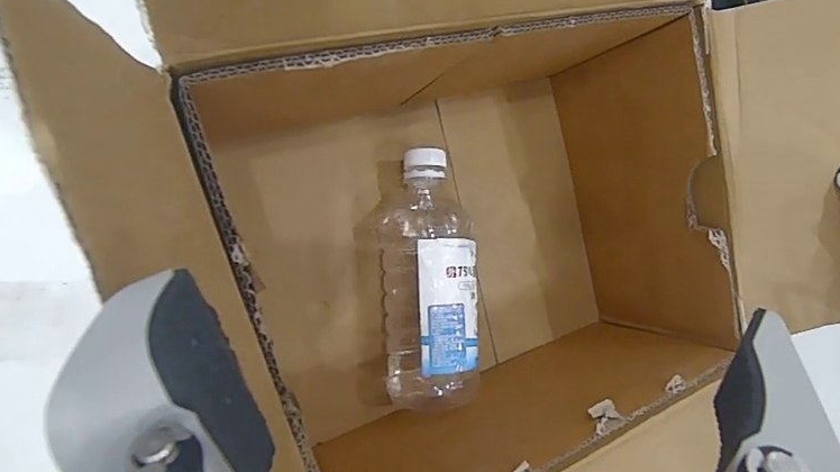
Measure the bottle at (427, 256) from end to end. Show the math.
Actual size ≈ 18.7 cm
Opposite edges: (421, 147), (436, 410)
Size in the image = sqrt((436 - 421)^2 + (410 - 147)^2) = 263 px
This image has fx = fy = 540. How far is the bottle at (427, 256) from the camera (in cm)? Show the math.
Depth = focal length * actual size / size in the image = 540 * 18.7 / 263 = 38.4 cm
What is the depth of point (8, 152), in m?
0.297
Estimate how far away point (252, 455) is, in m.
0.099
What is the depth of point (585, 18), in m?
0.292
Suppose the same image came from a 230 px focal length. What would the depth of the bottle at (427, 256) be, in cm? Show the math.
Depth = focal length * actual size / size in the image = 230 * 18.7 / 263 = 16.4 cm
